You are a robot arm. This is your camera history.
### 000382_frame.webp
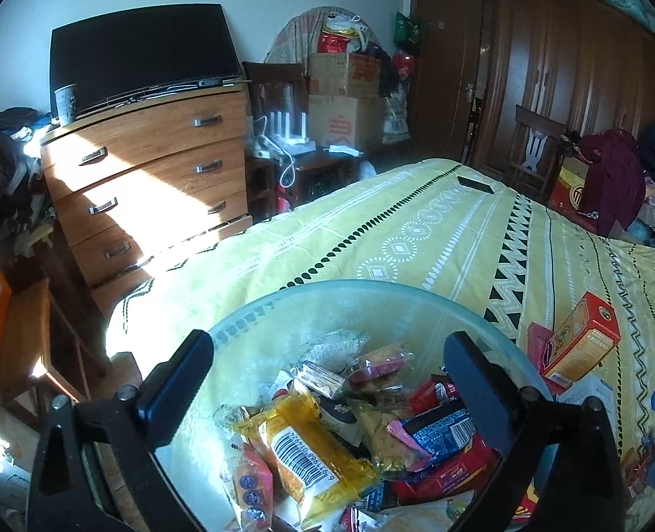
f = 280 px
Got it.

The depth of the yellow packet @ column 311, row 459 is 0.142 m.
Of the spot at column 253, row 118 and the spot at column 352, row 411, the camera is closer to the spot at column 352, row 411.
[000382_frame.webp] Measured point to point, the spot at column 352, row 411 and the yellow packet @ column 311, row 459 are 0.081 m apart.
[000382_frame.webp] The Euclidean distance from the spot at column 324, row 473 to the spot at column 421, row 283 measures 0.398 m.
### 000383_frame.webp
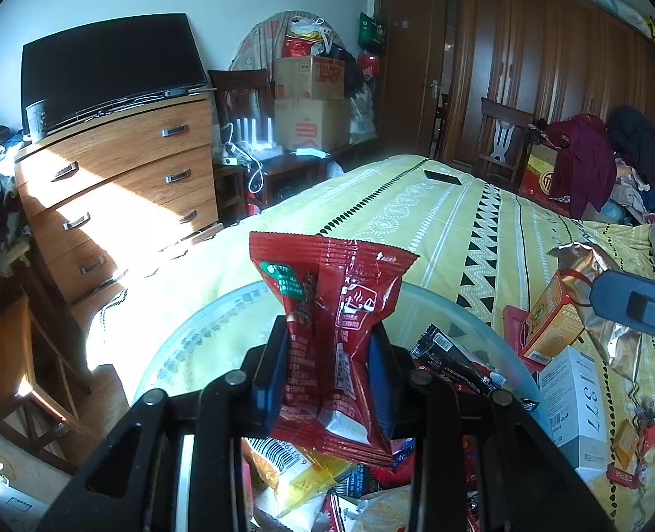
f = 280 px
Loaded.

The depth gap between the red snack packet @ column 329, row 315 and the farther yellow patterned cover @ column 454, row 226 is 0.571 m.
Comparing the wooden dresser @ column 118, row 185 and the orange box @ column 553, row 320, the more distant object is the wooden dresser.
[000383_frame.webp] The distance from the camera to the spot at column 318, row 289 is 0.118 m.
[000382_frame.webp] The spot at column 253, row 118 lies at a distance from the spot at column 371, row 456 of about 1.493 m.
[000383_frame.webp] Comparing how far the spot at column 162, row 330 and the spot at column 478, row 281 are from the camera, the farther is the spot at column 478, row 281.
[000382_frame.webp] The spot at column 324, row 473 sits 0.134 m from the camera.
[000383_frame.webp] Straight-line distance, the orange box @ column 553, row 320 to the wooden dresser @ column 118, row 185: 1.149 m.
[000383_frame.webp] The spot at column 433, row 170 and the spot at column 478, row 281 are 0.728 m apart.
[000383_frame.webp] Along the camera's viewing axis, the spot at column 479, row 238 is 0.649 m out.
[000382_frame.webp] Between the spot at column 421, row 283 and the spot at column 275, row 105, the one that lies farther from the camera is the spot at column 275, row 105.
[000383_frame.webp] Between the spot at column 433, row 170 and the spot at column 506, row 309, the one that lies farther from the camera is the spot at column 433, row 170.
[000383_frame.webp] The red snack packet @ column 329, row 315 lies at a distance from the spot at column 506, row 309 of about 0.486 m.
